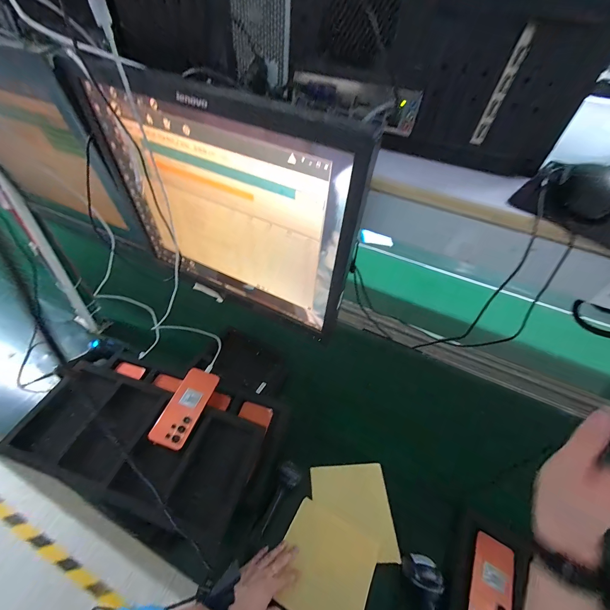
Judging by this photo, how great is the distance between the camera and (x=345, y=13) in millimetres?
302

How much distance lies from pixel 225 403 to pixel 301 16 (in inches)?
27.73

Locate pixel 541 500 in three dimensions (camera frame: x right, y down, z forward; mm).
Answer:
(237, 196, 289)

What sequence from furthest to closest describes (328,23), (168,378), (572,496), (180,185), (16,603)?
(16,603), (168,378), (180,185), (328,23), (572,496)

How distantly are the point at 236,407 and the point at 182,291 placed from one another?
0.385 metres

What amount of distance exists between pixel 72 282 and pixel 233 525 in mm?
785

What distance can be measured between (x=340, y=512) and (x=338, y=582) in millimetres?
118

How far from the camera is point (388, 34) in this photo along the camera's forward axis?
304mm

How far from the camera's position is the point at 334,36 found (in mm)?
317

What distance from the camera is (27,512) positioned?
1.186 m

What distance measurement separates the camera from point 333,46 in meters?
0.324

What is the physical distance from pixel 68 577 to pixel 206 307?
1.169 meters

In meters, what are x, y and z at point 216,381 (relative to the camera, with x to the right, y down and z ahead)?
(-0.211, 0.181, 0.687)

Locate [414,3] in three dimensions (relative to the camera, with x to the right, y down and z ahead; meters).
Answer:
(0.106, -0.292, 0.281)

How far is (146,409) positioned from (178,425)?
9.0cm

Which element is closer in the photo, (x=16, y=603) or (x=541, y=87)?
(x=541, y=87)

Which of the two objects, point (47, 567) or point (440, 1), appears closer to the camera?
point (440, 1)

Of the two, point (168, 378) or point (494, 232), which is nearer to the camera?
point (494, 232)

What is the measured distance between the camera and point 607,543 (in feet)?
0.872

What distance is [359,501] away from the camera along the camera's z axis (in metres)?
0.680

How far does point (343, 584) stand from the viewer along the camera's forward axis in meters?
0.589

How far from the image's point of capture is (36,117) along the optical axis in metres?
0.415

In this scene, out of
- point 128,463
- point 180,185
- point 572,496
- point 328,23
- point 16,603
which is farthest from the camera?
point 16,603
